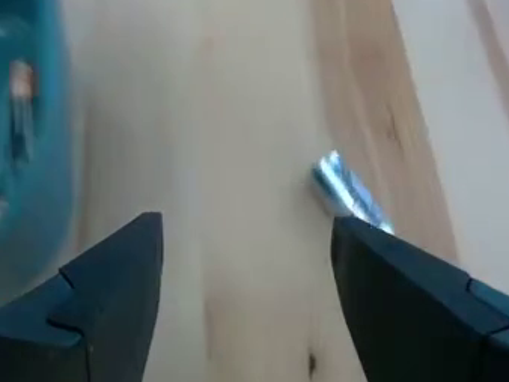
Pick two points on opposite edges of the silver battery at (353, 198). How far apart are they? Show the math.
True span ~ 1.5 cm
Edges: (334, 214), (365, 188)
Span in pixels = sqrt((365 - 334)**2 + (214 - 188)**2) = 40 px
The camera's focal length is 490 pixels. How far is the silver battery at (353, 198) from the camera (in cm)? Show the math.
Distance = focal length * true span / span in pixels = 490 * 1.5 / 40 = 18.4 cm
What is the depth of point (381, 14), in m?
0.21
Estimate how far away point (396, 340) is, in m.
0.08
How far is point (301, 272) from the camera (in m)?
0.17
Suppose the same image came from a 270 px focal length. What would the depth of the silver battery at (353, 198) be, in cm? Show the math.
Distance = focal length * true span / span in pixels = 270 * 1.5 / 40 = 10.1 cm
